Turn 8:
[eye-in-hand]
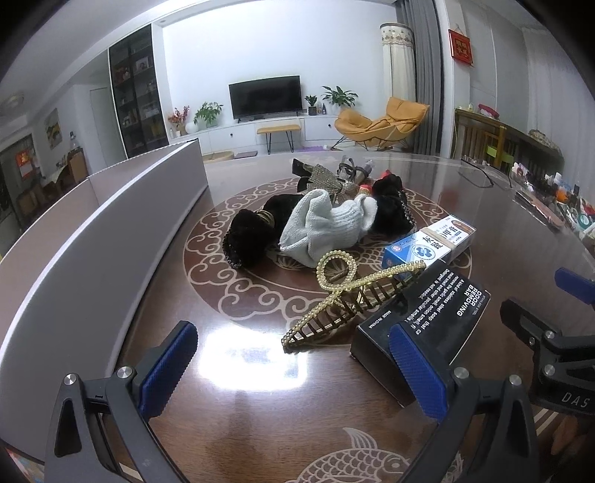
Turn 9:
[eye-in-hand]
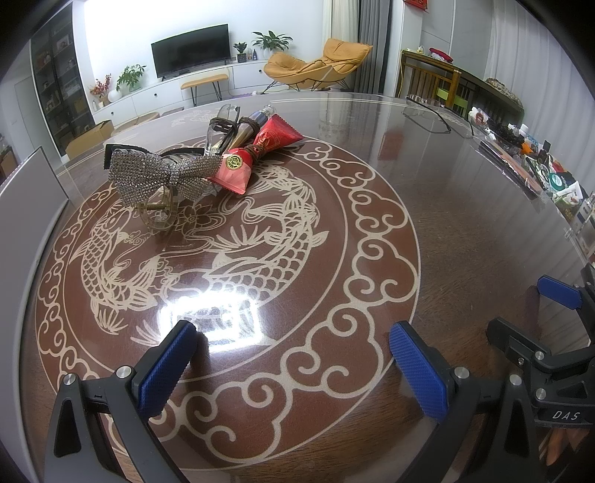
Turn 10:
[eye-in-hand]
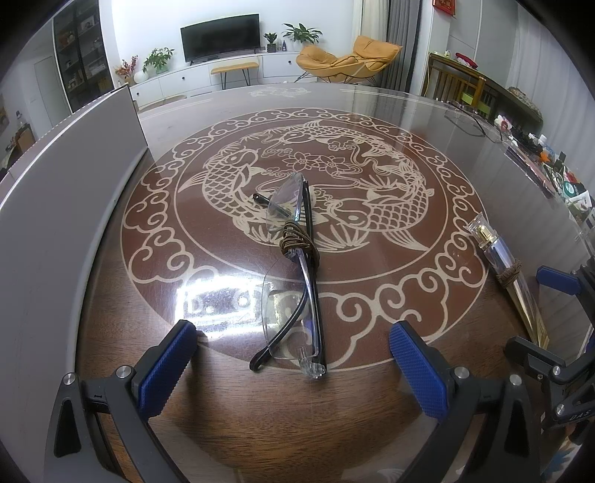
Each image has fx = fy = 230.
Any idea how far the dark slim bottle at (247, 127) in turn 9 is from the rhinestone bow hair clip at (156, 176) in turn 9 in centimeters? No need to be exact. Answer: 15cm
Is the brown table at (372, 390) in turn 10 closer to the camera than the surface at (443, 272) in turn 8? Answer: Yes
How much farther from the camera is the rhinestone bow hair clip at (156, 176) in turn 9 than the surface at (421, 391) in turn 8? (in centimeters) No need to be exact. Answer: 5cm
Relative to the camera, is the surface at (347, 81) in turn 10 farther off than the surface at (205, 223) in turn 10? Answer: Yes
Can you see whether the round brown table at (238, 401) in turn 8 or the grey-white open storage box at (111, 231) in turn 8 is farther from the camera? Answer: The grey-white open storage box
